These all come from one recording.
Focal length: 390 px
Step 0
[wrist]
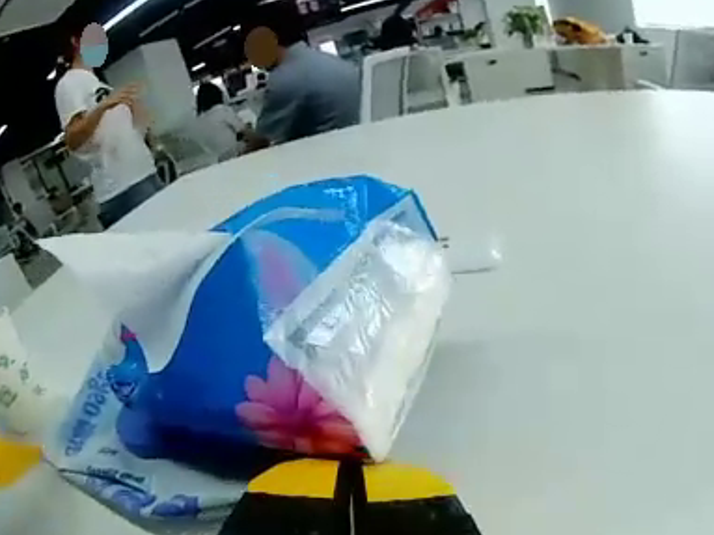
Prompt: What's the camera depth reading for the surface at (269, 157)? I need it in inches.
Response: Approximately 30.9 inches.

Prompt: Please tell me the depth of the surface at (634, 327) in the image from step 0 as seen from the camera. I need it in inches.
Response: 6.3 inches or so.

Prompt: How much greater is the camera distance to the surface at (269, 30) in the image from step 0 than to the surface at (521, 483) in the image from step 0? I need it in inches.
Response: That's about 45.9 inches.

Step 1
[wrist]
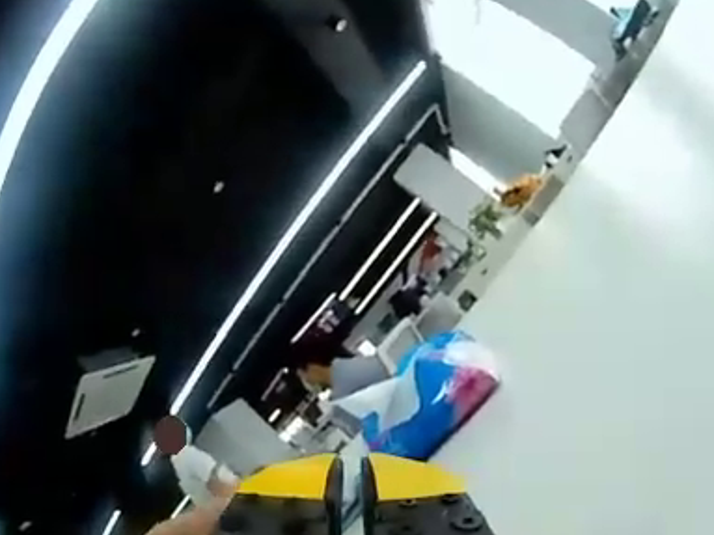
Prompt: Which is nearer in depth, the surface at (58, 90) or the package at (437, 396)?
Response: The closer one is the package at (437, 396).

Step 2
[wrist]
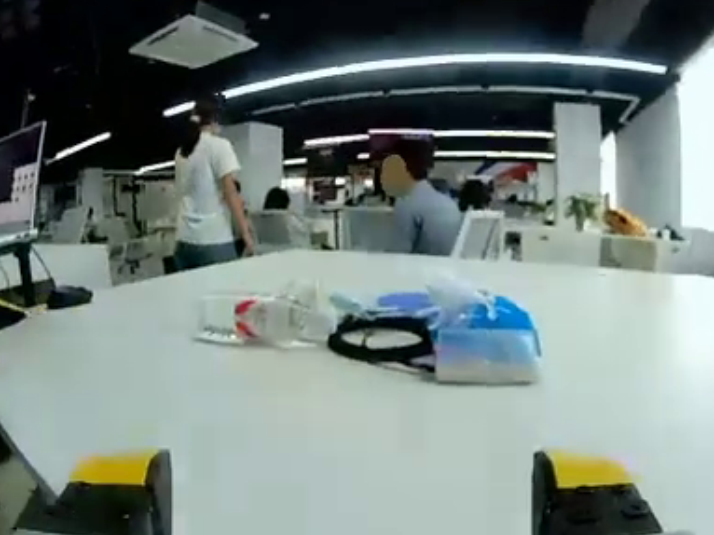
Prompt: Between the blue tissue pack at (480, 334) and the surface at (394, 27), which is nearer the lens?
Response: The blue tissue pack at (480, 334), by the look of it.

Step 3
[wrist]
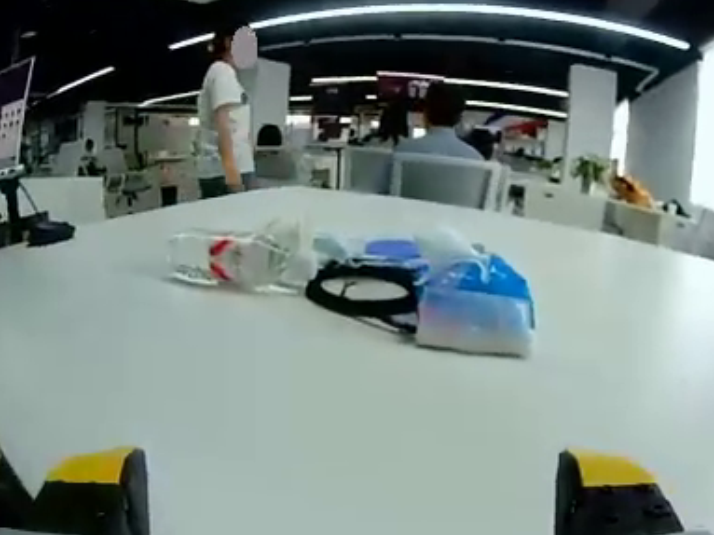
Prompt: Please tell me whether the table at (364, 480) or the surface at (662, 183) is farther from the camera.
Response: The surface at (662, 183) is the farther one.

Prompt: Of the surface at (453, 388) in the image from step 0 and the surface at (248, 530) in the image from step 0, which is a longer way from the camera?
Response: It's the surface at (453, 388) in the image from step 0.

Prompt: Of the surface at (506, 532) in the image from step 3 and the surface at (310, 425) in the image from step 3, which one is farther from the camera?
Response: The farther one is the surface at (310, 425) in the image from step 3.

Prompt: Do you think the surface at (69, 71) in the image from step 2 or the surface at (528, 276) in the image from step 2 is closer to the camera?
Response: The surface at (528, 276) in the image from step 2 is closer to the camera.

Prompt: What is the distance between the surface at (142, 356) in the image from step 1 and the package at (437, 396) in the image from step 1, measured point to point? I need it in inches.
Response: I get 158.7 inches.

